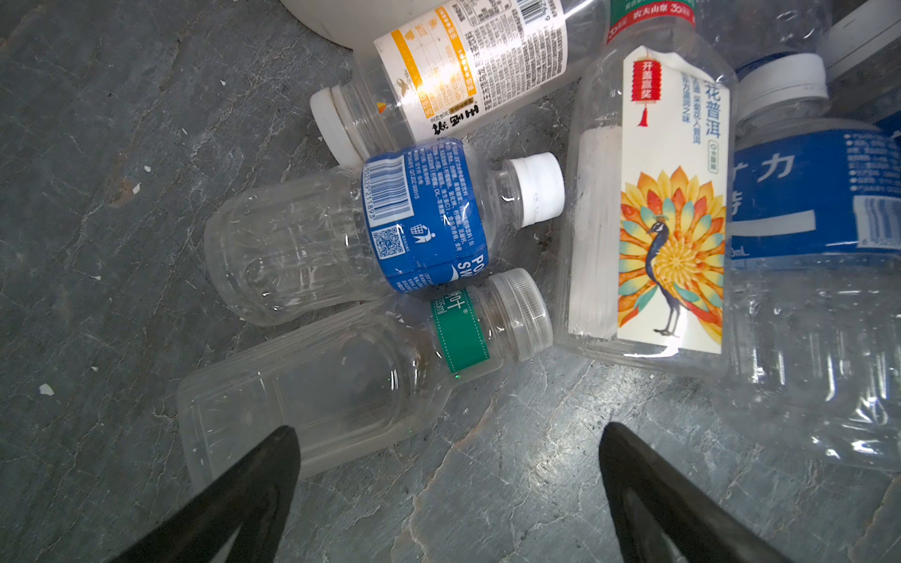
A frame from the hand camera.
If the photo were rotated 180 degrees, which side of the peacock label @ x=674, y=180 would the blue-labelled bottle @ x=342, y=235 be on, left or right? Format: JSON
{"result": "right"}
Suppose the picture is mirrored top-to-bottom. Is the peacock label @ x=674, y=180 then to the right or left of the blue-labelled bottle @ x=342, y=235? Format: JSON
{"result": "right"}
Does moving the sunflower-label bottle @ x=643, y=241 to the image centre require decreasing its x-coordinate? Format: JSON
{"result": "yes"}
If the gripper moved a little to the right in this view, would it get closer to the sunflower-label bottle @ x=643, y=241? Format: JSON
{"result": "yes"}
